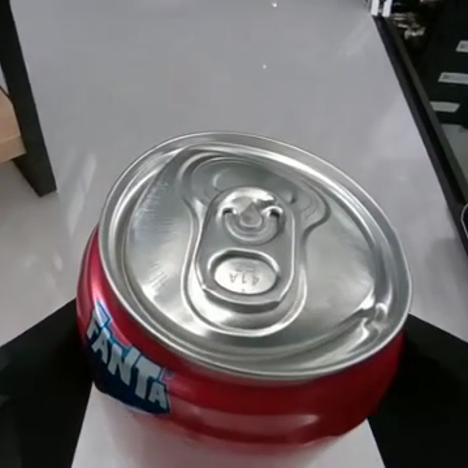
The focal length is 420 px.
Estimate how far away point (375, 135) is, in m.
0.298
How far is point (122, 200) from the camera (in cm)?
7.9
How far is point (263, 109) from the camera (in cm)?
31.7
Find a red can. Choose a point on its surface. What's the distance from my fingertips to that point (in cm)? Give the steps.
Where the fingertips would meet: pixel (211, 311), depth ≈ 11.0 cm
Red can: pixel (245, 293), depth ≈ 6.9 cm
Forward = object depth - fingertip depth = 6.9 - 11.0 = -4.1 cm
Right of the fingertips ≈ 0.2 cm
Down from the fingertips ≈ -1.0 cm
Total distance = sqrt(forward^2 + right^2 + down^2) = sqrt((-4.1)^2 + 0.2^2 + (-1.0)^2) = 4.2 cm
